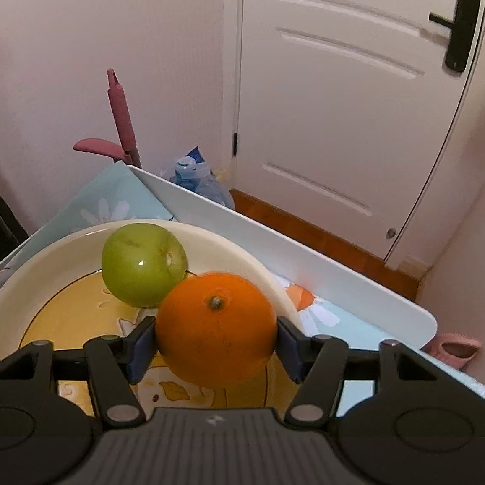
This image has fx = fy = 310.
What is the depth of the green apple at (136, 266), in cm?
18.8
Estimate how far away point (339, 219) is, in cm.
121.0
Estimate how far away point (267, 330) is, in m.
0.119
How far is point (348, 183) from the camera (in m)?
1.073
